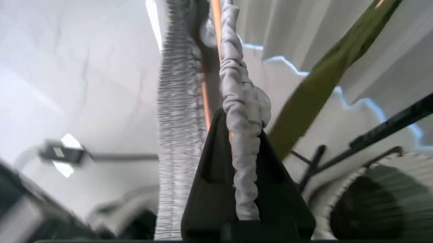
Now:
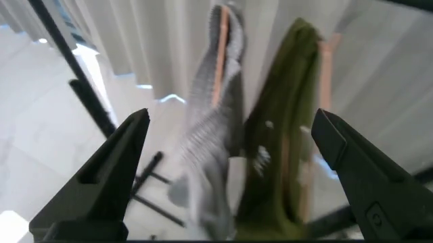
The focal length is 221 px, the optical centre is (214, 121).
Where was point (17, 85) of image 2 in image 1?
[88, 14]
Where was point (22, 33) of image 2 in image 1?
out of view
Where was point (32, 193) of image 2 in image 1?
[108, 105]
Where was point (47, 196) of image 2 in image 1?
[120, 108]
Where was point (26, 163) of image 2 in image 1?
[102, 81]
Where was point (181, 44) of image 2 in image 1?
out of view
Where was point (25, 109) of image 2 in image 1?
[96, 36]
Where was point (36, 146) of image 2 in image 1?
[108, 68]
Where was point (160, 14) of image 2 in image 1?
out of view
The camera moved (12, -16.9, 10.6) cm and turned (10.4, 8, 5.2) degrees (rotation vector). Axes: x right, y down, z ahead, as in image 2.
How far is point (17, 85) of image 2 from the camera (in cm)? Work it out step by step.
Same point in image 1: (88, 14)
Lens distortion: small
Without the rotation = (88, 14) rotated by (-10.4, -8, -5.2) degrees = (46, 66)
Parallax in x = 46 - 17 = 29 px
Pixels from centre = 46 - 214 = -168 px
Depth = (focal length * move right - pixels from centre * move ahead) / parallax = (221 * 12 - (-168) * 10.6) / 29 = (2652 - (-1780.8)) / 29 = 4432.8 / 29 = 152.9 cm
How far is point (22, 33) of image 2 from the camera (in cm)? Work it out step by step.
Same point in image 1: out of view, so can't triangulate
Estimated depth ~ 184.9 cm
